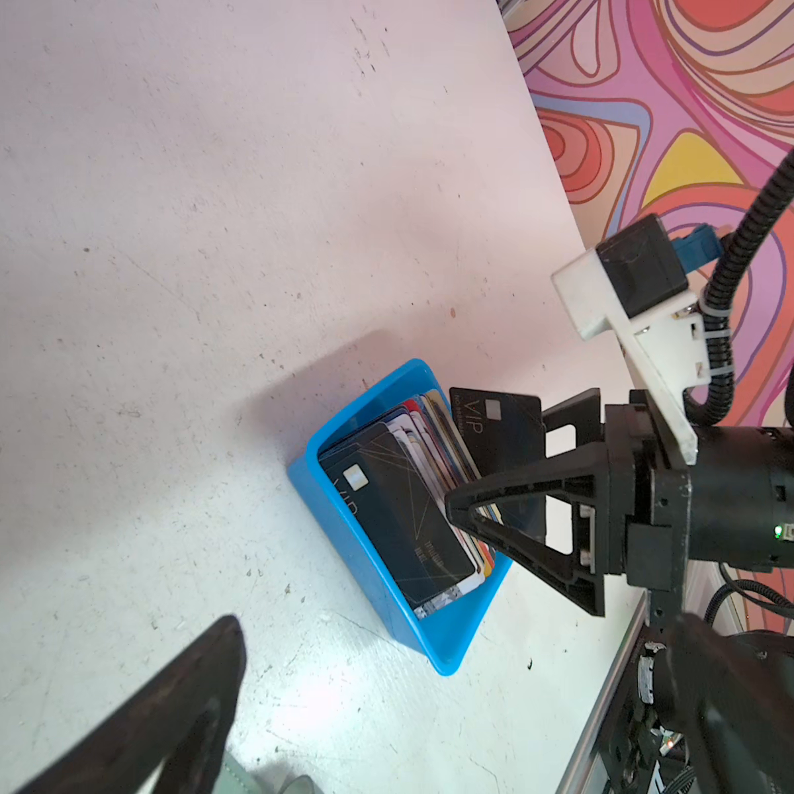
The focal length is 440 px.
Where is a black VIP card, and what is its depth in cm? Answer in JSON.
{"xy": [368, 464], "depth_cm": 22.0}
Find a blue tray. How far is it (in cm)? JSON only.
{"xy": [438, 635], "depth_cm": 23.0}
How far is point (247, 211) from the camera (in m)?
0.246
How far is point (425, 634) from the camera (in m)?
0.226
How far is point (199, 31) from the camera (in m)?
0.252
